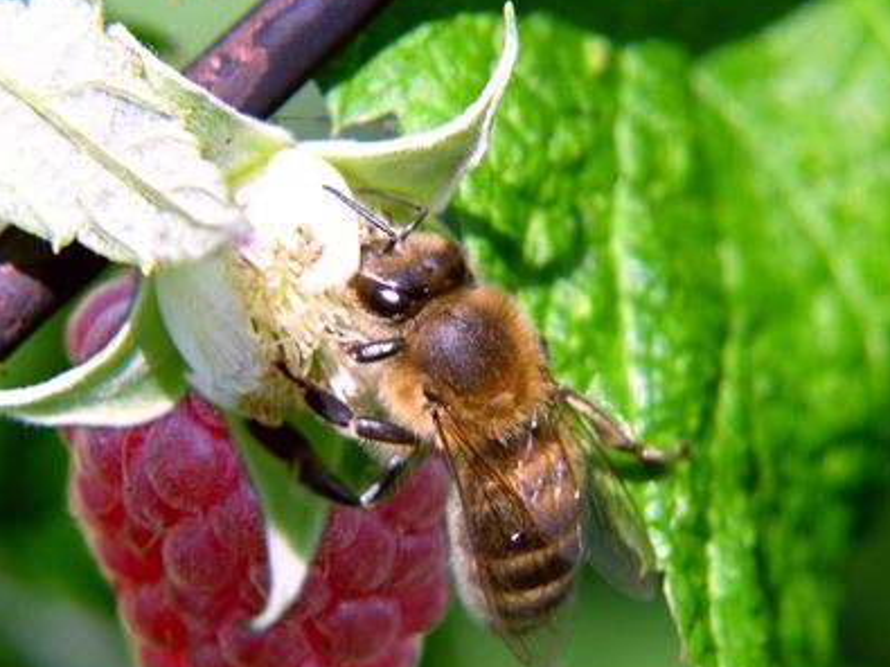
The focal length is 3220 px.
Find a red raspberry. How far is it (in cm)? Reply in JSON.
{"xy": [221, 577], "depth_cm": 9.5}
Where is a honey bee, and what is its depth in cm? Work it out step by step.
Location: (490, 436)
Opposite edges: (345, 197), (562, 647)
Span in the image = √((562 - 345)² + (647 - 197)²) = 500 px
Real span ≈ 1.6 cm
Depth = focal length × real span / span in the image = 3220 × 1.6 / 500 = 10.3 cm
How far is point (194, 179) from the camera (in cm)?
8.1
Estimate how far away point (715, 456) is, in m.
0.099
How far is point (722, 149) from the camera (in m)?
0.106
